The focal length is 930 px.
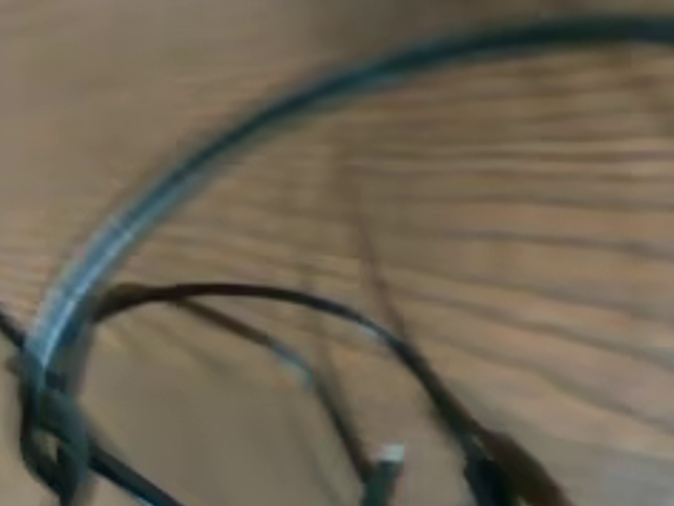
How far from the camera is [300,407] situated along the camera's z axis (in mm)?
388

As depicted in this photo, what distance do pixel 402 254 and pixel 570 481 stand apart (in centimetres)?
10.2

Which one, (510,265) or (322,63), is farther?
(322,63)

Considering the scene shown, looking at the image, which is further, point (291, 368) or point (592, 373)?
point (291, 368)

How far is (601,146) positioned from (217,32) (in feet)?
0.70

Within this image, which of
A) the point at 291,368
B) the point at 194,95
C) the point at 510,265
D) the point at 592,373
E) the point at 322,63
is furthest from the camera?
the point at 194,95

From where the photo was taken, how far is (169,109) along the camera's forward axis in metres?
0.46

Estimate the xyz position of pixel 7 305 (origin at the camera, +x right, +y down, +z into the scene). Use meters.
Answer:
(-0.219, 0.036, 0.646)

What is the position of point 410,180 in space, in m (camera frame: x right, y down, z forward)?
(0.027, -0.025, 0.328)

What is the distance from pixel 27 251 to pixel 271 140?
0.28 metres

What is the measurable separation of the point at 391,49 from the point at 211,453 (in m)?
0.22

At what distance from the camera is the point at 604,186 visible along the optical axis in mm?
262

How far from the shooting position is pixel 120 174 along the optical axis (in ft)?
1.66

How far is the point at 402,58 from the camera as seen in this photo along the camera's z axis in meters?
0.33

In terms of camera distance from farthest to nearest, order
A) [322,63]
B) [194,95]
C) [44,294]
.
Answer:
[44,294] > [194,95] > [322,63]

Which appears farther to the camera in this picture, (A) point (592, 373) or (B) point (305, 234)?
(B) point (305, 234)

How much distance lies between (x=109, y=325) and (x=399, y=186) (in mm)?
252

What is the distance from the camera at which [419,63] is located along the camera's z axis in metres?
0.32

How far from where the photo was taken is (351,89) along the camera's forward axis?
351 millimetres

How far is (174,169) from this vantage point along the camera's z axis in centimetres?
45.8

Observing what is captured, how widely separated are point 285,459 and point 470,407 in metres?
0.12

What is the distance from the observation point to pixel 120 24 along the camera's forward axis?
494 millimetres

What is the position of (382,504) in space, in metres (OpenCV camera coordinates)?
(0.018, 0.096, 0.349)
